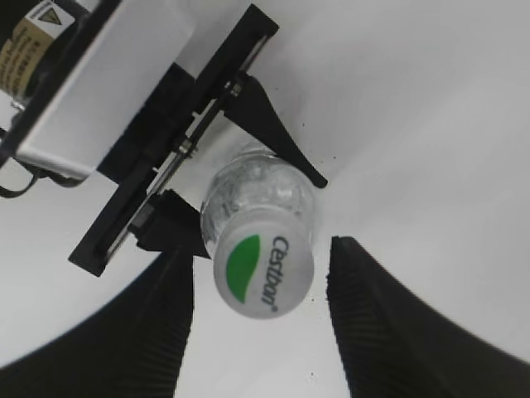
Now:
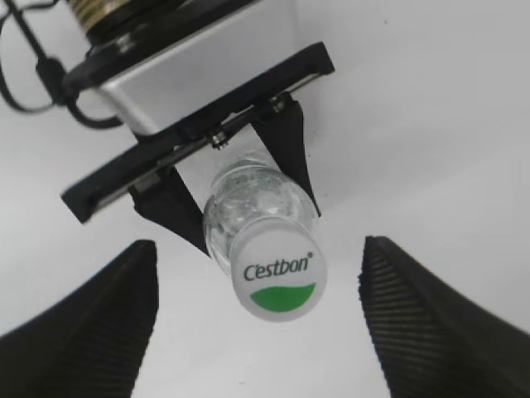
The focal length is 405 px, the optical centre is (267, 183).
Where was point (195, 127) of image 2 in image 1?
[155, 146]
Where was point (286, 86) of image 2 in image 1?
[239, 65]
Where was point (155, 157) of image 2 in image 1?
[136, 190]
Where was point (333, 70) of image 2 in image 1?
[277, 27]
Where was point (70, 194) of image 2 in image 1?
[76, 253]
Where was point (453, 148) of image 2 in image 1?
[453, 51]
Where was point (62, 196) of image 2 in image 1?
[69, 258]
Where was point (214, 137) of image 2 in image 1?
[181, 147]
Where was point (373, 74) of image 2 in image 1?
[335, 12]
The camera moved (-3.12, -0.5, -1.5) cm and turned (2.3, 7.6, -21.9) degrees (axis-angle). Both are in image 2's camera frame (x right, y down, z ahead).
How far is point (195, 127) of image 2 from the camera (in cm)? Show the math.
In image 1: (155, 146)
Lens distortion: small
Corrected for the turn = (155, 146) rotated by (-2.3, -7.6, 21.9) degrees = (117, 110)
Shift in x = 117 − 195 = -78 px
Pixels from centre = 117 − 267 = -150 px
Depth = (focal length × move right − pixels from centre × move ahead) ÷ shift = (405 × (-3.12) − (-150) × (-1.5)) ÷ (-78) = (-1263.6 − 225) ÷ (-78) = -1488.6 ÷ (-78) = 19.1 cm
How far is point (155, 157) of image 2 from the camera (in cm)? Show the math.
In image 1: (136, 190)
Lens distortion: small
Corrected for the turn = (136, 190) rotated by (-2.3, -7.6, 21.9) degrees = (79, 144)
Shift in x = 79 − 155 = -76 px
Pixels from centre = 79 − 267 = -188 px
Depth = (focal length × move right − pixels from centre × move ahead) ÷ shift = (405 × (-3.12) − (-188) × (-1.5)) ÷ (-76) = (-1263.6 − 282) ÷ (-76) = -1545.6 ÷ (-76) = 20.3 cm
